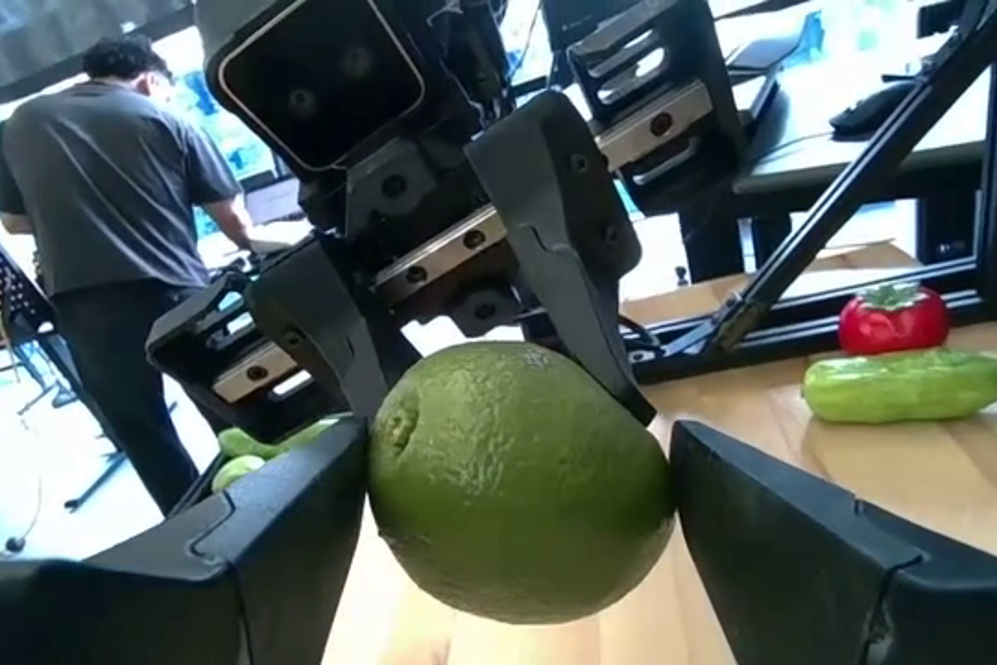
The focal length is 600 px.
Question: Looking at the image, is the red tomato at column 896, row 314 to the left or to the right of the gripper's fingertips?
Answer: right

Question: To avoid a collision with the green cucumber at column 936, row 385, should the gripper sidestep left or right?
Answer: left

